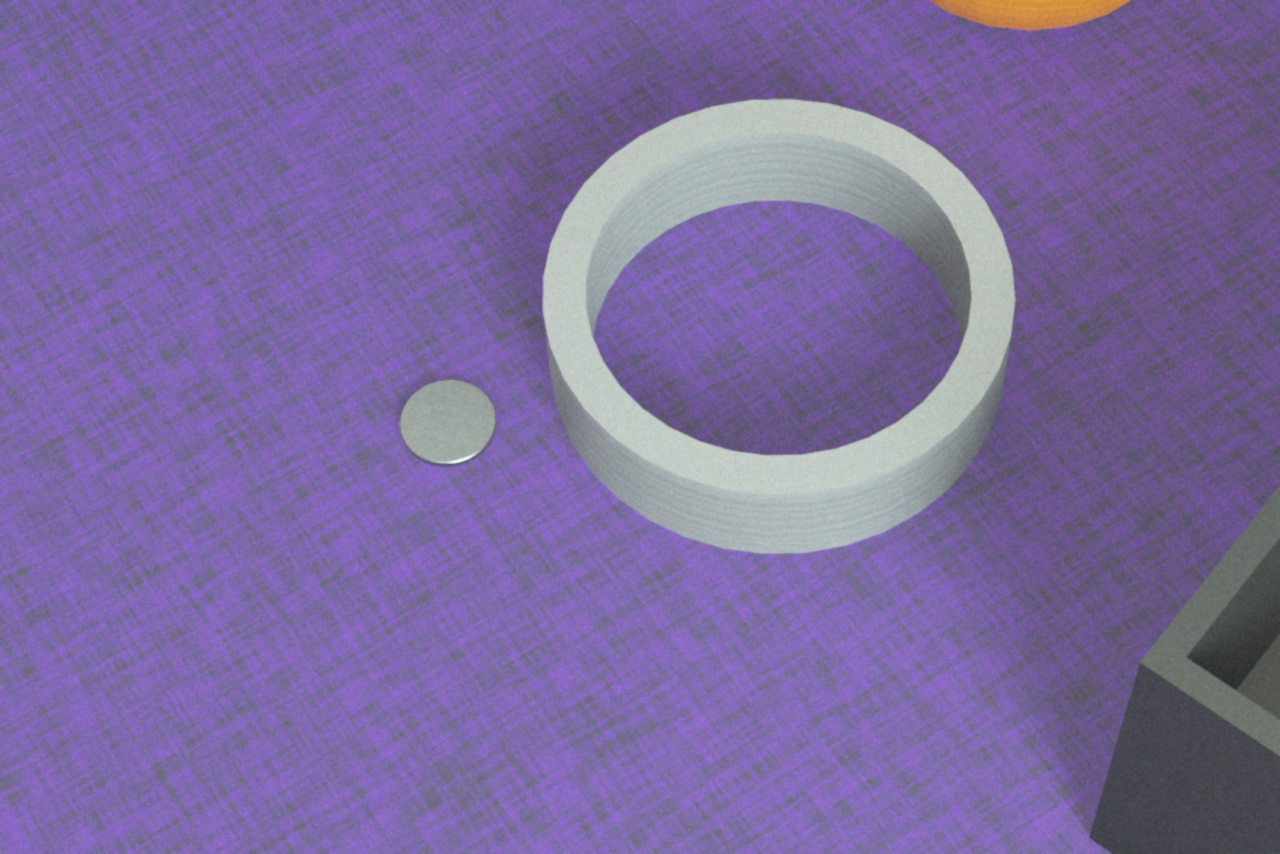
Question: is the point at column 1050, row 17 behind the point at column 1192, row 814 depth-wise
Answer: Yes

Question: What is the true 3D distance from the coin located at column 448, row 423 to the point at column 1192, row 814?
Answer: About 0.171 m

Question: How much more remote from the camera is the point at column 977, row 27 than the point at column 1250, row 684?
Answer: About 0.085 m

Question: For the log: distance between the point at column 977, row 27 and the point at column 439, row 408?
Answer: About 0.150 m

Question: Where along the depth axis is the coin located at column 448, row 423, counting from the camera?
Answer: About 0.554 m

